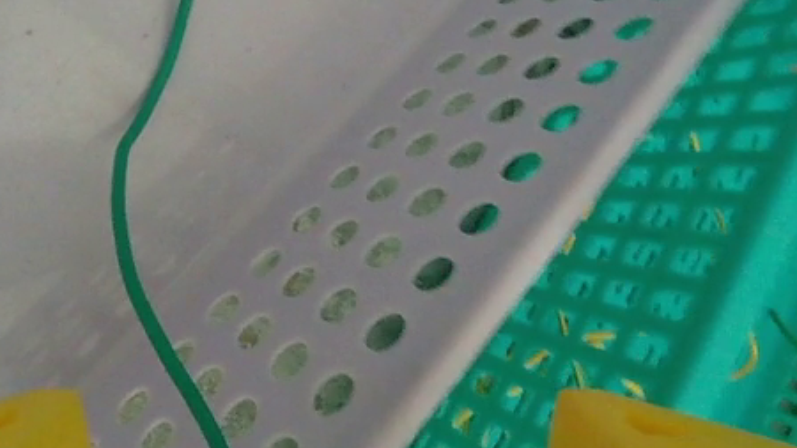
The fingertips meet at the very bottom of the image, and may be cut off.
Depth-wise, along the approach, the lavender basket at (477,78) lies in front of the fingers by 4 inches.
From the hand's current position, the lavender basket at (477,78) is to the right.
